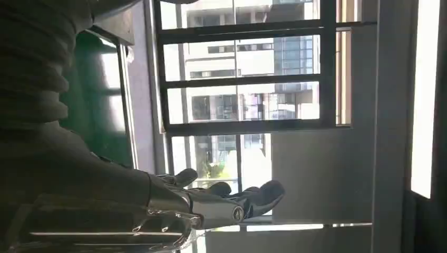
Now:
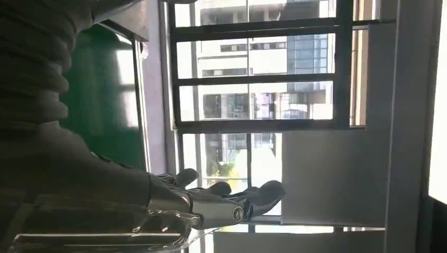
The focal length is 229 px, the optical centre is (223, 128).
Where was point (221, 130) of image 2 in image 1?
[211, 132]
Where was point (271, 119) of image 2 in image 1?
[260, 119]
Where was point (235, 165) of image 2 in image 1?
[225, 166]
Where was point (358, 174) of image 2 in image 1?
[345, 171]
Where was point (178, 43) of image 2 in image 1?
[165, 46]
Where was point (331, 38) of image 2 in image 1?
[316, 39]
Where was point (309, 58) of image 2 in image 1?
[296, 59]
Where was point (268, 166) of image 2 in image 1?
[258, 166]
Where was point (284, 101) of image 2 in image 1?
[273, 102]
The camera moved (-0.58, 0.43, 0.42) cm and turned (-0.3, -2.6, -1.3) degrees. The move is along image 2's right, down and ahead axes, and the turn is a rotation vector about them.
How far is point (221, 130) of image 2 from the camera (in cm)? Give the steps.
In image 1: (211, 132)
Lens distortion: small
With the camera's turn undone = (211, 132) rotated by (0.3, 2.6, 1.3) degrees = (221, 131)
Parallax in y = 131 - 130 = 1 px, too small to triangulate
Estimated depth ≈ 325.3 cm
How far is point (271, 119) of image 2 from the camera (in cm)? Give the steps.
In image 1: (260, 119)
Lens distortion: small
With the camera's turn undone = (260, 119) rotated by (0.3, 2.6, 1.3) degrees = (271, 119)
Parallax in x = 271 - 271 = 0 px, too small to triangulate
Estimated depth ≈ 314.5 cm
